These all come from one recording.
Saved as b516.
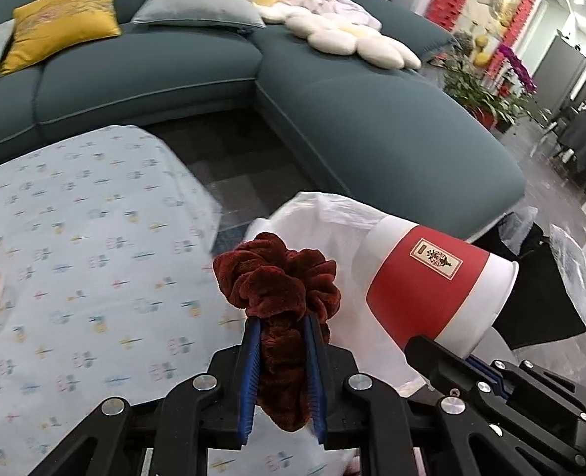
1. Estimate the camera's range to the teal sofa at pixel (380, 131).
about 64.6 cm
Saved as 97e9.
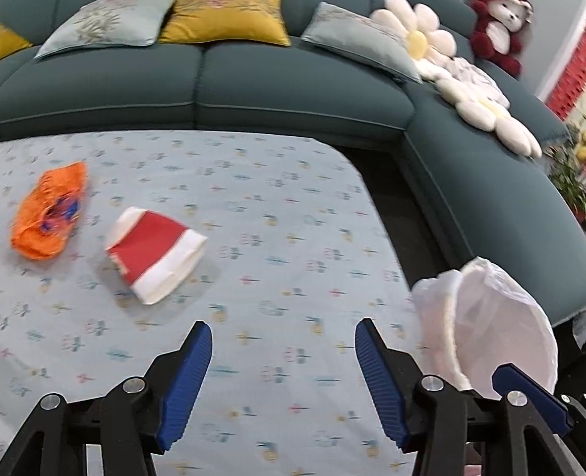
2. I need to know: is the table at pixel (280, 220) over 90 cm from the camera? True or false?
false
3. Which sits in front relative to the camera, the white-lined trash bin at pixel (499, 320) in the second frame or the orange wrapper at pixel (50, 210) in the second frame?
the orange wrapper
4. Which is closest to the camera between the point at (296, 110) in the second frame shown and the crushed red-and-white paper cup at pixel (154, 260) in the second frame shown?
the crushed red-and-white paper cup at pixel (154, 260) in the second frame shown
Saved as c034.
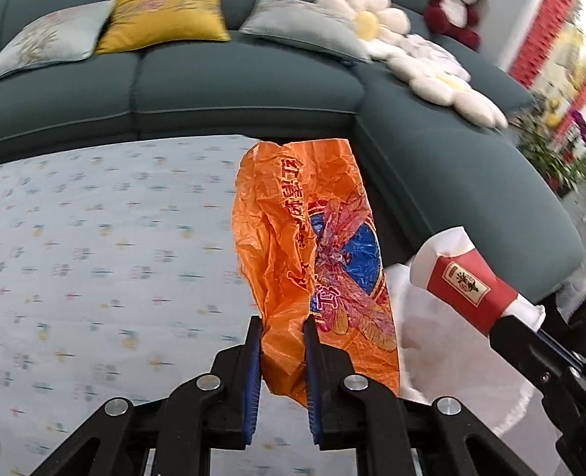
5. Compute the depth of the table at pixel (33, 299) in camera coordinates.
about 22.5 cm
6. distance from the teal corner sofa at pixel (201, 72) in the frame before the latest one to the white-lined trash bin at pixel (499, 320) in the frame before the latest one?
about 90.5 cm
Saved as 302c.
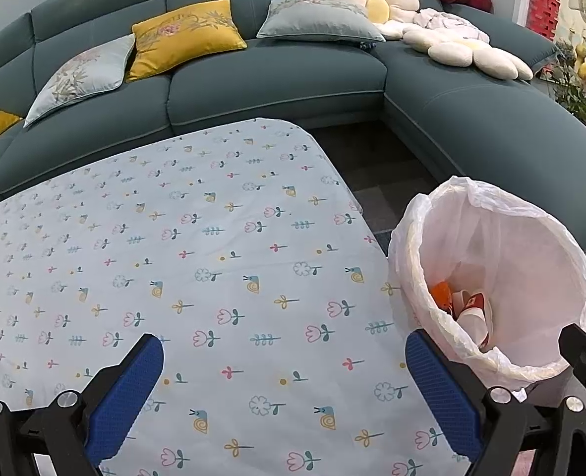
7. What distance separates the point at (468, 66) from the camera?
about 77.2 cm
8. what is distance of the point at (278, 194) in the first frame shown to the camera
about 101.8 cm
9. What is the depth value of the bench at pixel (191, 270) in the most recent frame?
about 29.4 cm
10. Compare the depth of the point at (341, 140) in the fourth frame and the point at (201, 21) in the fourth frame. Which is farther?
the point at (341, 140) in the fourth frame
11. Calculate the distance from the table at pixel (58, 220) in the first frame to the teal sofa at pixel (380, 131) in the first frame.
about 63.8 cm
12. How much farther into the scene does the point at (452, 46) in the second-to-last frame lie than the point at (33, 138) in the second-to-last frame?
about 71.5 cm
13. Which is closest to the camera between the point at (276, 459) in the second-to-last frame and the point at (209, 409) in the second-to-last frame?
the point at (209, 409) in the second-to-last frame
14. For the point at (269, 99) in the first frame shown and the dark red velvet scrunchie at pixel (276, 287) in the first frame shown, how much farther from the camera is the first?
about 70.8 cm
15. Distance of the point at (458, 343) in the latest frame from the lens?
about 20.3 cm
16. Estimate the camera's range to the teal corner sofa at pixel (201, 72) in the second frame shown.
about 73.7 cm
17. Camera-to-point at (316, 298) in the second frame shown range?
about 31.7 cm
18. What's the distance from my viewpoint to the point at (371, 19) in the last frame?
about 110.2 cm
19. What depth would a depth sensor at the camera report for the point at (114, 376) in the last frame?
about 7.5 cm
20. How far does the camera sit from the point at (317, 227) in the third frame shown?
about 14.7 cm
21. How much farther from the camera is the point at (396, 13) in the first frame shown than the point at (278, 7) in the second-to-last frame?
34.8 cm
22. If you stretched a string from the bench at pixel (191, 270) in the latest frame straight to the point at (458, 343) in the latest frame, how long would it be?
about 25.2 cm
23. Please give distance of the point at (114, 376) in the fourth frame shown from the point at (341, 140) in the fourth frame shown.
about 125.2 cm
